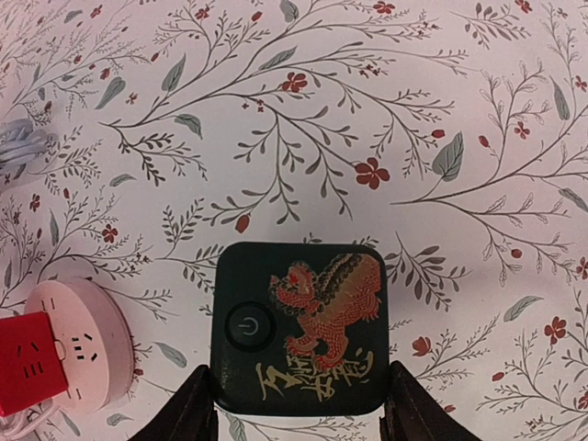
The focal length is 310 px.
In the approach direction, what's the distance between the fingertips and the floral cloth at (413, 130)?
0.116 meters
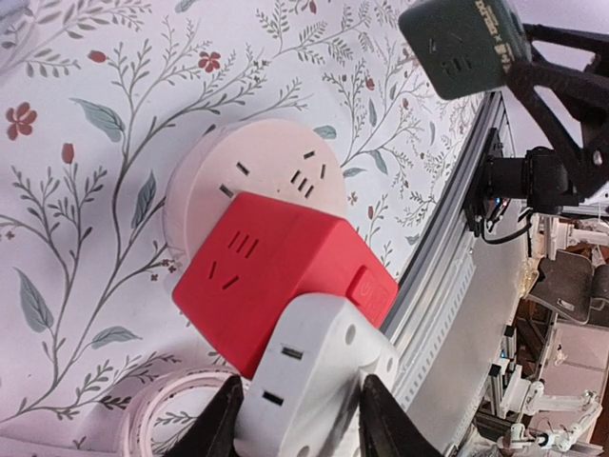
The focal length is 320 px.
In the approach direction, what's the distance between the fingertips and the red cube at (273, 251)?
0.030 meters
